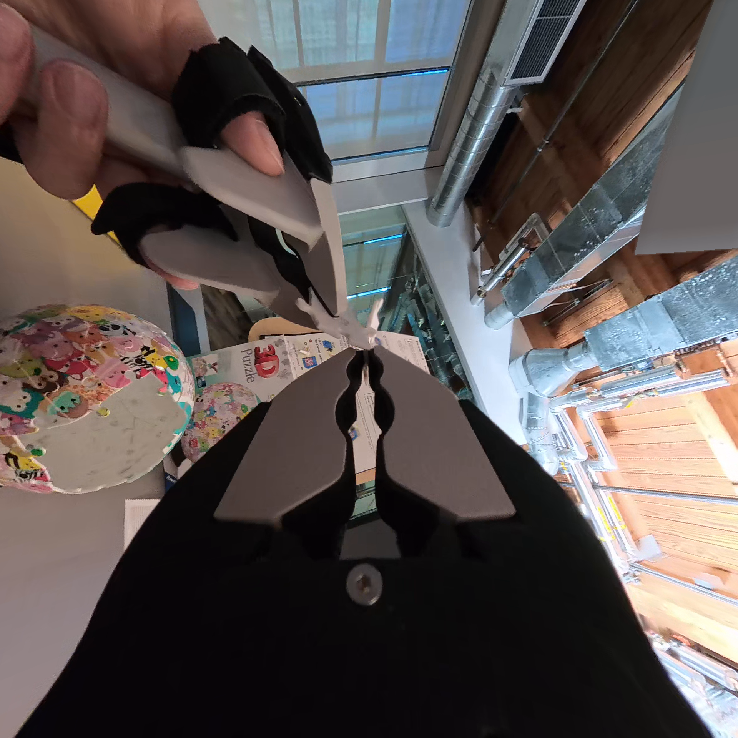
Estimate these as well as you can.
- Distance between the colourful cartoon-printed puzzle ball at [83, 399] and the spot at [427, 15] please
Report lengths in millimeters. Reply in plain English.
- The spot at [427, 15] lies at a distance from the colourful cartoon-printed puzzle ball at [83, 399] of about 3580 millimeters.
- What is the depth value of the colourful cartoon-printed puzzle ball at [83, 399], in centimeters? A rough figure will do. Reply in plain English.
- The colourful cartoon-printed puzzle ball at [83, 399] is at a depth of 17 centimeters.
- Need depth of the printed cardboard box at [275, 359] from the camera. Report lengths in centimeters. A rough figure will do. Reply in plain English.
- Relative to the camera, the printed cardboard box at [275, 359] sits at a depth of 47 centimeters.
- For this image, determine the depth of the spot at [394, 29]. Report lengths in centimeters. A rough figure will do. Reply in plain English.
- The spot at [394, 29] lies at roughly 241 centimeters from the camera.
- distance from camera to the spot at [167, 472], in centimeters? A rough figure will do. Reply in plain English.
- The spot at [167, 472] is at a depth of 41 centimeters.
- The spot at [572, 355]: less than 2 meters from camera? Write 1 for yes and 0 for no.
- 0
